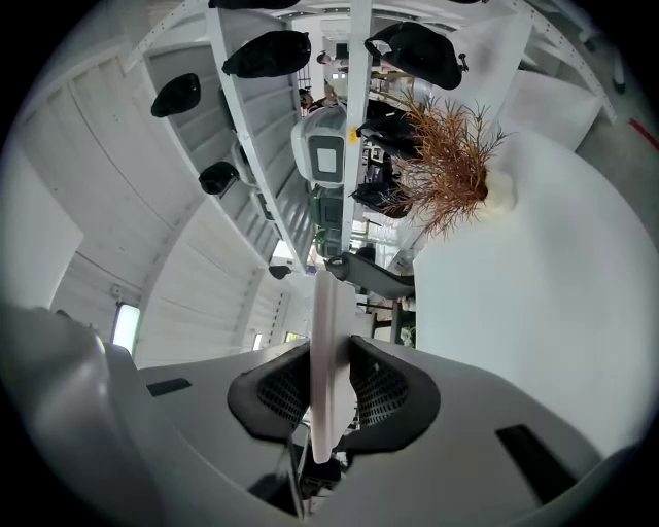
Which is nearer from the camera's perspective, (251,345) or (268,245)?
(268,245)

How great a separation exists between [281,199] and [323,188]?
26.8cm

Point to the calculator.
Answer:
(321,297)

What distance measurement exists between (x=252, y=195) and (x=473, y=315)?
1.21m

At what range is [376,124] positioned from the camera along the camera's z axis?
1.197ft

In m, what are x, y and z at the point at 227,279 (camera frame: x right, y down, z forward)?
(-1.753, 0.260, 2.246)

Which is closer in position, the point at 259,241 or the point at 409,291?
the point at 409,291

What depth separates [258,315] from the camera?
3333 mm

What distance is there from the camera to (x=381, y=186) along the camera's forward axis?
1.829ft

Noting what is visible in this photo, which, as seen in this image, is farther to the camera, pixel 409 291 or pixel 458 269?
pixel 409 291

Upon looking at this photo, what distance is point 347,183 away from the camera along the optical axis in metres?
0.60

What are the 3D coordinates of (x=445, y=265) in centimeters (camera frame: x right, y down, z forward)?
(35.4, 0.5, 44.0)

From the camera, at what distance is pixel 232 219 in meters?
1.01

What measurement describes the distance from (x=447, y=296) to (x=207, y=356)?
299.9 cm

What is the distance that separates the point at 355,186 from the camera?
60.7cm

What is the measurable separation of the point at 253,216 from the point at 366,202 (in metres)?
1.09

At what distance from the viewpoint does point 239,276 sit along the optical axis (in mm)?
2566

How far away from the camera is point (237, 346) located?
7.862 ft
